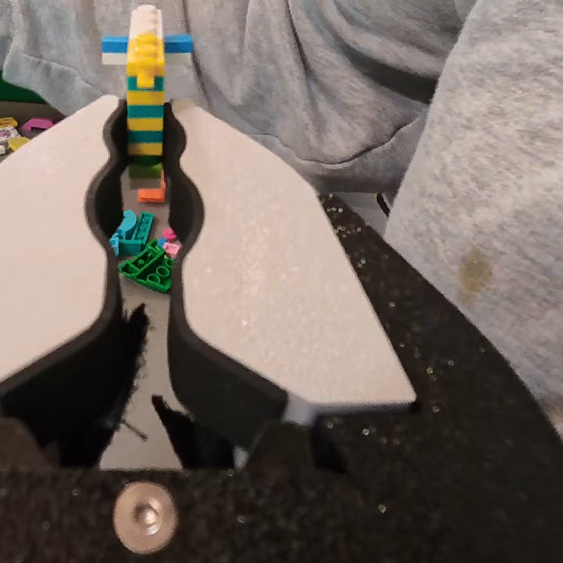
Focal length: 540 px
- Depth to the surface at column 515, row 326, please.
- 21.2 centimeters.
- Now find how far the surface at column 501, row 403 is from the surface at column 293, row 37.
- 31.5 centimeters.
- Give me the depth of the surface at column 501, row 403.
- 7.8 centimeters.
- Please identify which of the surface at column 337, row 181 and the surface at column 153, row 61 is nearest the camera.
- The surface at column 153, row 61.
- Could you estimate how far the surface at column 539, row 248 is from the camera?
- 19.9 centimeters.
